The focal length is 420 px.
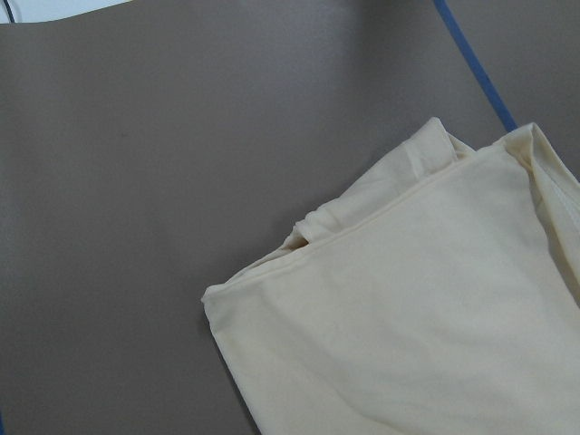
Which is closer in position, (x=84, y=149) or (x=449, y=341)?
(x=449, y=341)

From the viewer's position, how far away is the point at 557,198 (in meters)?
0.307

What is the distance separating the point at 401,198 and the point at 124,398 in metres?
0.222

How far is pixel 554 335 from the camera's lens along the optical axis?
0.915ft

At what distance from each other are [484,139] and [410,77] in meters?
0.074

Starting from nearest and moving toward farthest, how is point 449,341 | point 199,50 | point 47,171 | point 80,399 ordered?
point 80,399 < point 449,341 < point 47,171 < point 199,50

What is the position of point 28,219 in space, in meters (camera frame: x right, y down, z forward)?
(-0.177, 0.000, 0.284)

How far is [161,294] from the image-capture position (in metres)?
0.274

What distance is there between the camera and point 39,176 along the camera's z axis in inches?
11.55

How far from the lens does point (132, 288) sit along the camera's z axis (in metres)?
0.274

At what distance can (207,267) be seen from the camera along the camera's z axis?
281mm

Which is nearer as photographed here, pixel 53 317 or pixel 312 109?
pixel 53 317

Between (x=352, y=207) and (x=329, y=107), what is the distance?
3.27 inches

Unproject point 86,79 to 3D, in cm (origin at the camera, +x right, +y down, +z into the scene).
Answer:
(-15.4, -10.7, 31.8)

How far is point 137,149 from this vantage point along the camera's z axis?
30.3 centimetres

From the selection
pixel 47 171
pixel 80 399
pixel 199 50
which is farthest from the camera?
pixel 199 50

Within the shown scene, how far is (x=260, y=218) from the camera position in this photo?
11.55 inches

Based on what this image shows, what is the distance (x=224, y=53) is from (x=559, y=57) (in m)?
0.275

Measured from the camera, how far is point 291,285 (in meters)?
0.269

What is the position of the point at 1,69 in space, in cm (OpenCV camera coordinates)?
(-21.9, -11.4, 31.7)

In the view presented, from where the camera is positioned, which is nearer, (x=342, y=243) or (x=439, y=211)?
(x=342, y=243)

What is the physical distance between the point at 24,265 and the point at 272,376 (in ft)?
0.577

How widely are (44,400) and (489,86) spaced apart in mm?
383
